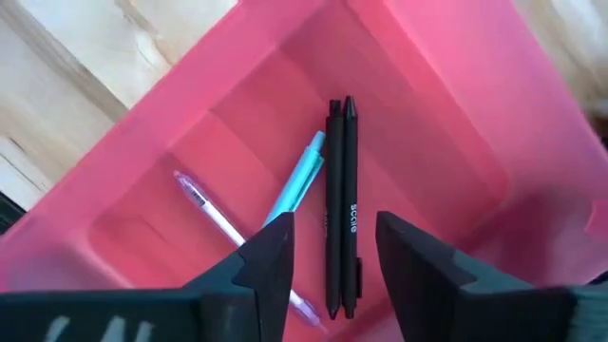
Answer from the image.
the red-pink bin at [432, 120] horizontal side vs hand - Right
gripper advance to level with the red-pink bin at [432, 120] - 3.5 inches
